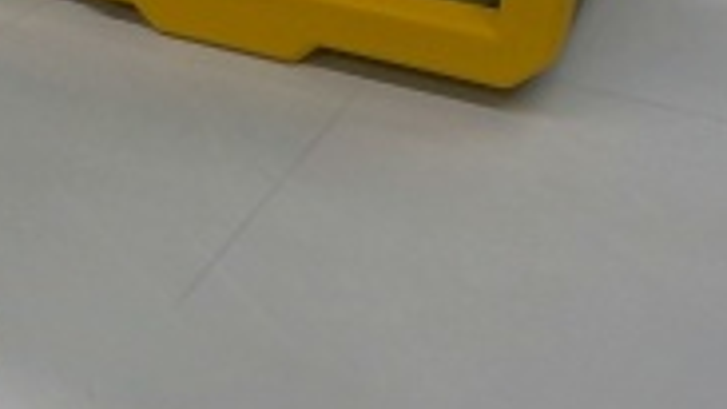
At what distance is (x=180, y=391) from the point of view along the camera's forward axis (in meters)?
0.168

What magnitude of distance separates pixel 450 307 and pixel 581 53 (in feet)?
0.424

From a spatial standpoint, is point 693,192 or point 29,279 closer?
point 29,279

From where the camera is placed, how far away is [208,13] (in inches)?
10.77

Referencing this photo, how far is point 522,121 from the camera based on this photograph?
25.3 centimetres

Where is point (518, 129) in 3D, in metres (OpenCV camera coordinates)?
(0.044, -0.021, 0.249)

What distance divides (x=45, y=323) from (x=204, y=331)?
34 mm

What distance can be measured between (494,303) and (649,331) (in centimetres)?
3.4

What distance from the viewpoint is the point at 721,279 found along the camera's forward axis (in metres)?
0.201

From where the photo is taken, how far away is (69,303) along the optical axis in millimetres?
186

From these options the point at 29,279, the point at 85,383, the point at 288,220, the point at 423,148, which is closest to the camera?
the point at 85,383

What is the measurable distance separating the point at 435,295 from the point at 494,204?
3.8 cm

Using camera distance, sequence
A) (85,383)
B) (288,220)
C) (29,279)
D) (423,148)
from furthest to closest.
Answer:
(423,148)
(288,220)
(29,279)
(85,383)

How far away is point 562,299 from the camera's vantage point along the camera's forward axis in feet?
0.638

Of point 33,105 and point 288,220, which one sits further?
point 33,105

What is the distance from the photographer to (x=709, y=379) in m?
0.177

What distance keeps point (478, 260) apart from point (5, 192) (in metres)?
0.119

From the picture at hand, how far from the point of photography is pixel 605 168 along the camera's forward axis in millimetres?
235

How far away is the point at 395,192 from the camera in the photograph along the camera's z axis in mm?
223

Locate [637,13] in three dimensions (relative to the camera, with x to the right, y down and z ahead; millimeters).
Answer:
(95, -66, 313)

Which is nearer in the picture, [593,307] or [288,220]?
[593,307]

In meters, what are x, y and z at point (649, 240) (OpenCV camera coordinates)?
(0.069, 0.009, 0.212)

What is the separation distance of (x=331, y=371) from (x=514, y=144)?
3.84 inches
